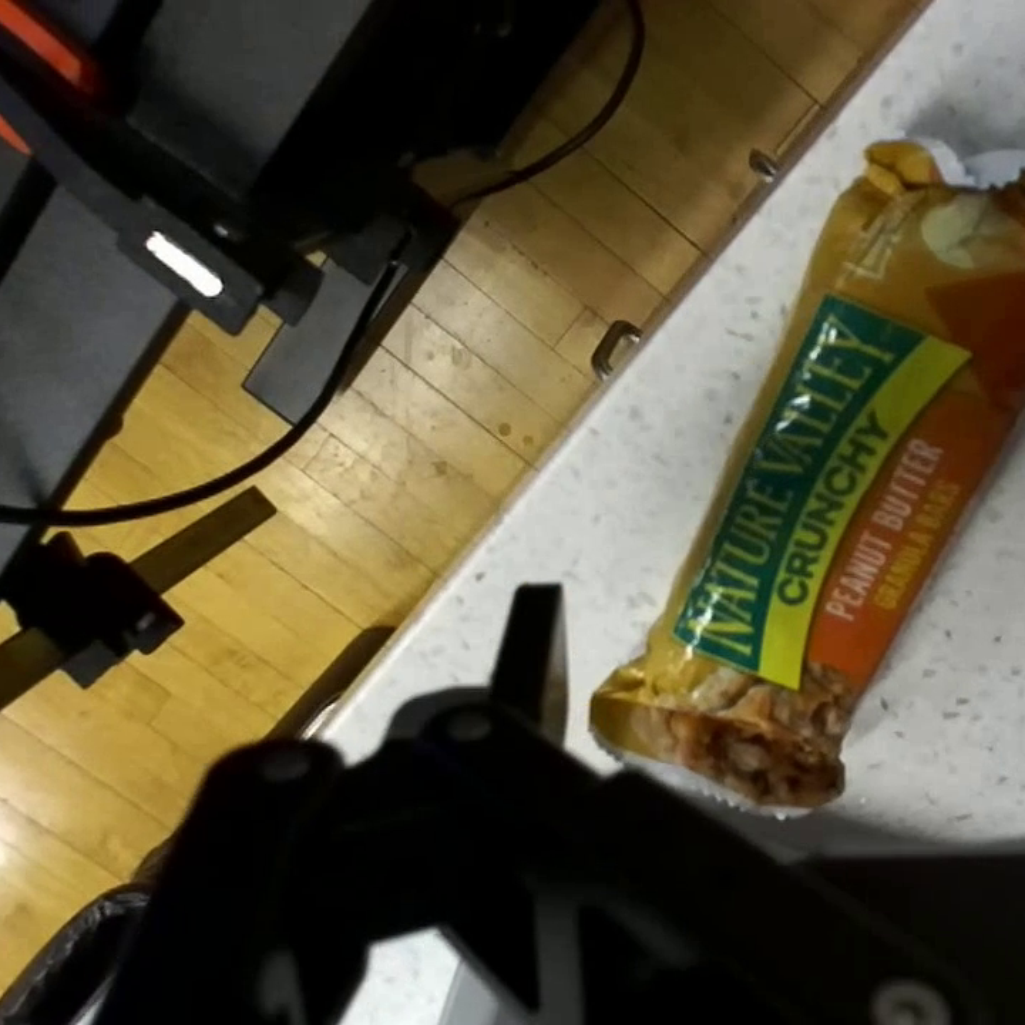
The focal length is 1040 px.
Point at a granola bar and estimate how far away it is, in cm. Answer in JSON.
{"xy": [834, 484], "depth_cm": 17.3}
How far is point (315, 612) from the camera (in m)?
1.226
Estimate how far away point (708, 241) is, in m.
1.046
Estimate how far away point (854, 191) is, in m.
0.172
